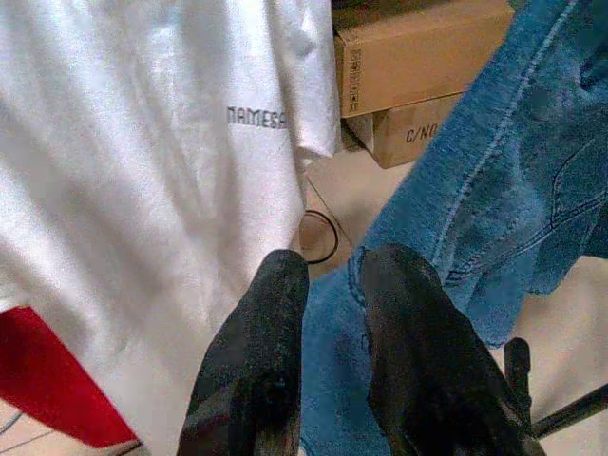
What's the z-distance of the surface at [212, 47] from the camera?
32.9cm

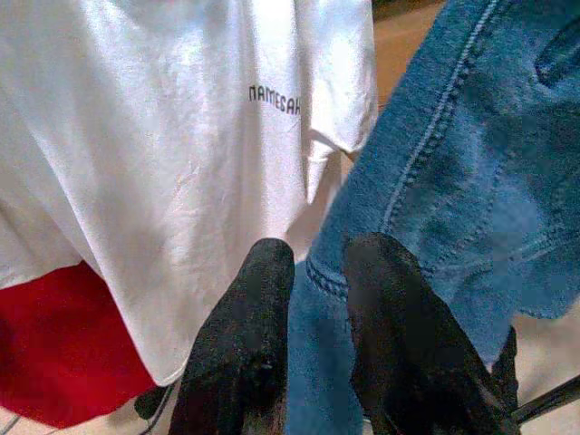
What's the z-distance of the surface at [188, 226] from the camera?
38.0cm

